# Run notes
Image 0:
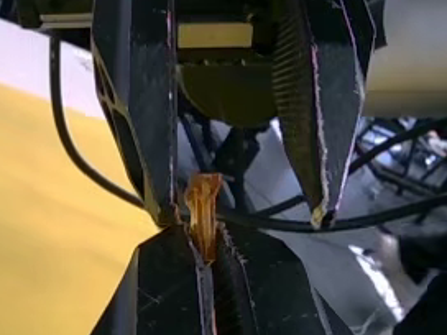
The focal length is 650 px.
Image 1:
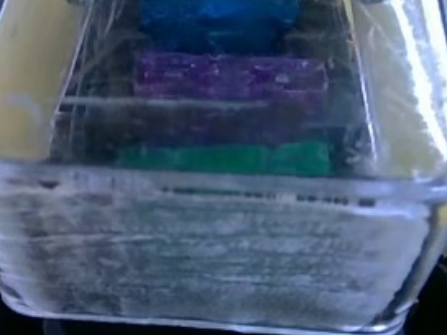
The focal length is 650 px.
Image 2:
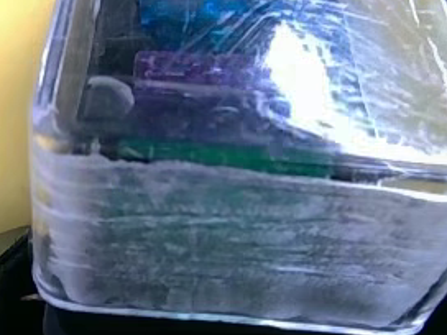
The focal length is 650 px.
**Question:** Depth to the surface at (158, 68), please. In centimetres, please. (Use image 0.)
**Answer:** Approximately 12.2 cm.

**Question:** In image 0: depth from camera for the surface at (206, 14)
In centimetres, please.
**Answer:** Approximately 16.4 cm.

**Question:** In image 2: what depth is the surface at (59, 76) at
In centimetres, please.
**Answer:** Approximately 5.8 cm.

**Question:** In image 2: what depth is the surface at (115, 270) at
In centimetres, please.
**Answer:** Approximately 6.1 cm.

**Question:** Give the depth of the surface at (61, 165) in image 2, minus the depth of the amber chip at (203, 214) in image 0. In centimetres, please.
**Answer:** -4.0 cm.

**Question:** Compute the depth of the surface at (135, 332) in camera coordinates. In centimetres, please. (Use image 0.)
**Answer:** Approximately 6.6 cm.

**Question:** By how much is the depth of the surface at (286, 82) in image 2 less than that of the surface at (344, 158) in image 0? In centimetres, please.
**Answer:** 4.9 cm.

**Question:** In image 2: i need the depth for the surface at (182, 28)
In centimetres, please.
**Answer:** Approximately 6.8 cm.

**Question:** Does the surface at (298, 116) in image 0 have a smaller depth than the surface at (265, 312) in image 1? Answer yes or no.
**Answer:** No.

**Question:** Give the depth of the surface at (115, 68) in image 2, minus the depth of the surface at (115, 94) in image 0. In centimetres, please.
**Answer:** -5.7 cm.

